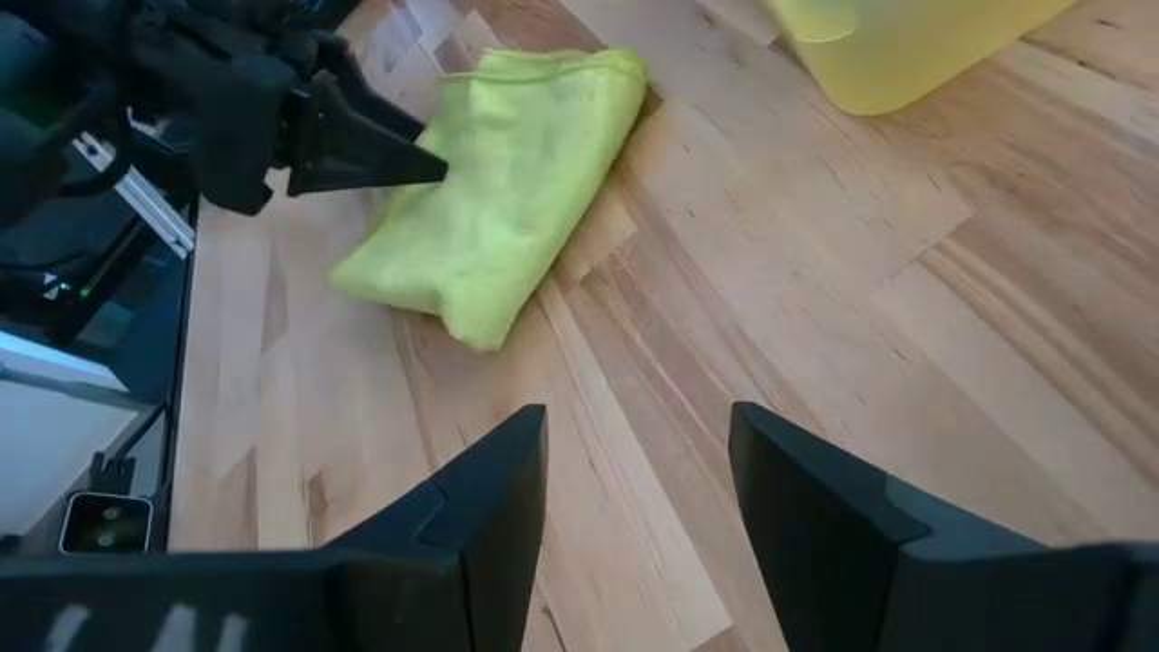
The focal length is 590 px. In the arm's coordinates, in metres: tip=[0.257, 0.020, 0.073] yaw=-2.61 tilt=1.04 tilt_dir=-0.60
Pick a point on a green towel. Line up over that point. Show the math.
Green towel: at (533, 118)
Going straight down, the gripper lands at: (797, 516)
Offset right in the picture ≈ -0.087 m
Offset up in the picture ≈ 0.200 m
Picture right, in the arm's axes = (cos(yaw), sin(yaw)) = (cos(-2.61), sin(-2.61)) = (-0.862, -0.507)
Picture up, in the arm's axes = (-sin(yaw), cos(yaw)) = (0.507, -0.862)
Move = offset right · picture right + offset up · picture up = -0.087 · (-0.862, -0.507) + 0.200 · (0.507, -0.862) = (0.176, -0.128) m
New position = tip + move = (0.257, 0.020) + (0.176, -0.128) = (0.433, -0.108) m
Distance to move = √(0.176² + (-0.128)²) = 0.218 m
Already lined up (within 0.02 m)? 0.218 ≥ 0.02, so no
